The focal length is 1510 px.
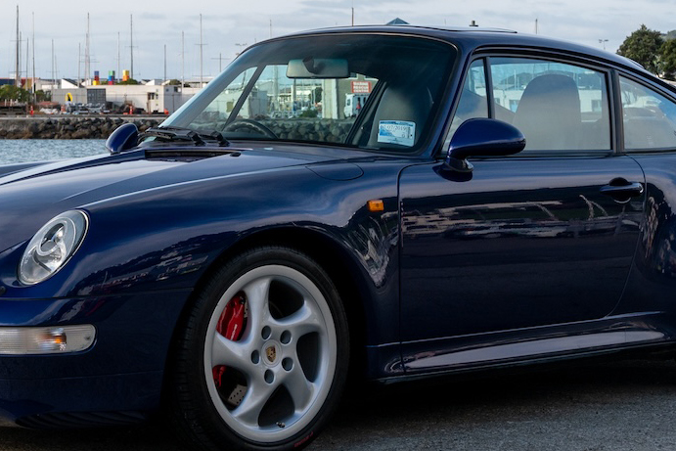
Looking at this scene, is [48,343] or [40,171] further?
[40,171]

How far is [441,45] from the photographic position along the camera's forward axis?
5401mm

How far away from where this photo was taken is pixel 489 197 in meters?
5.11

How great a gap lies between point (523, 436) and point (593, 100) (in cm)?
144

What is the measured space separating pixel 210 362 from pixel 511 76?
1773 millimetres

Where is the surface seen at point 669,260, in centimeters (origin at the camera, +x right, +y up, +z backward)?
(125, -13, -569)

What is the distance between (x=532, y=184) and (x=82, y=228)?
173cm

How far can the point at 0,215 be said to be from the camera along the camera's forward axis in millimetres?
4574

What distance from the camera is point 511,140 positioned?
5.03m

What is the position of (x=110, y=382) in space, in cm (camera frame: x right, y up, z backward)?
(-64, -44, -425)

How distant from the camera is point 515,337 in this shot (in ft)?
17.2

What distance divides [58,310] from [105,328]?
0.14 m

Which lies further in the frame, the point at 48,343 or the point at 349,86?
the point at 349,86

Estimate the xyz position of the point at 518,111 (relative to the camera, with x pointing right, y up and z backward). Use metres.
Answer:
(0.66, 0.42, -5.52)

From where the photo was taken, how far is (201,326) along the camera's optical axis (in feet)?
14.3

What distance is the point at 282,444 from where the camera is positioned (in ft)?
15.0

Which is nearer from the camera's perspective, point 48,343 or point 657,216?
point 48,343

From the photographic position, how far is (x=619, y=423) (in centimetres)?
535

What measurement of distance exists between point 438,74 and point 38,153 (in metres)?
69.0

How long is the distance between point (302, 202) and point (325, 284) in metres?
0.26

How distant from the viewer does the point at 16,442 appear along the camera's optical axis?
189 inches
